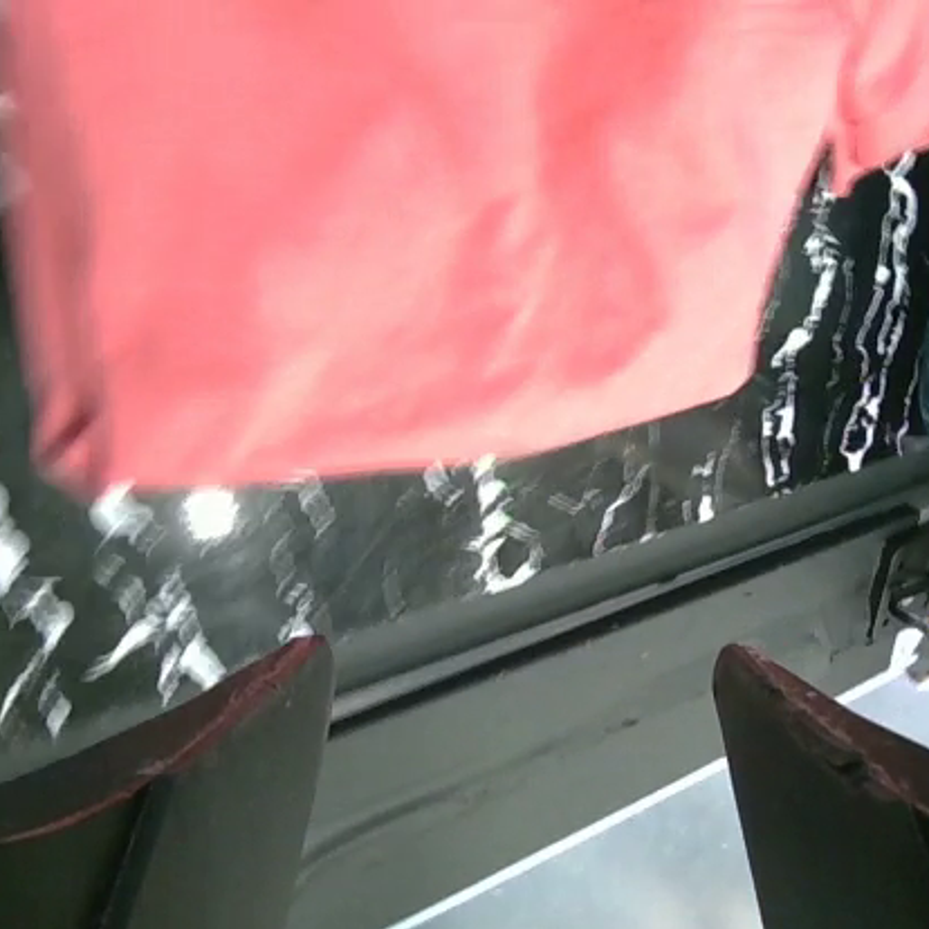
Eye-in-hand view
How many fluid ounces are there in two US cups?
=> There are 16 US fluid ounces in two US cups.
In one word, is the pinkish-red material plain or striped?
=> Plain
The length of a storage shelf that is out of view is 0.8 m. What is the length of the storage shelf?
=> The storage shelf is 0.8 m long.
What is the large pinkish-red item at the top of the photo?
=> It appears to be a piece of fabric.
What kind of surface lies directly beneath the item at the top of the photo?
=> It is a dark, shiny surface with bright reflections.
How far does the spot at (422, 225) sit to either side of the jaws? (in mm)
=> left by 32 mm
